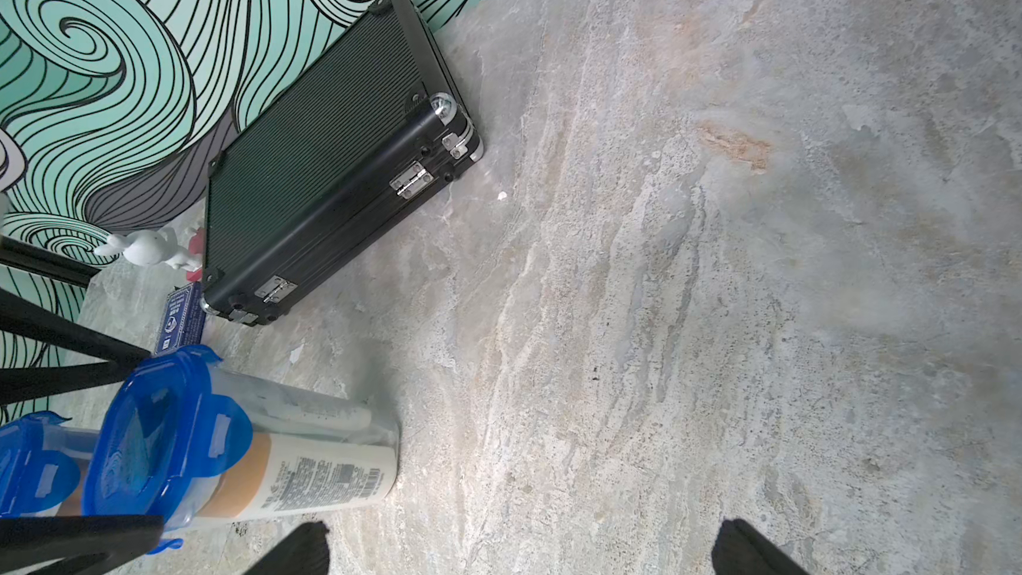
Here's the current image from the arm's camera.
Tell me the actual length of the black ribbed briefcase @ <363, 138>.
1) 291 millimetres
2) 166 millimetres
1
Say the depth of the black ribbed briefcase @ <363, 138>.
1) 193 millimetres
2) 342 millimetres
2
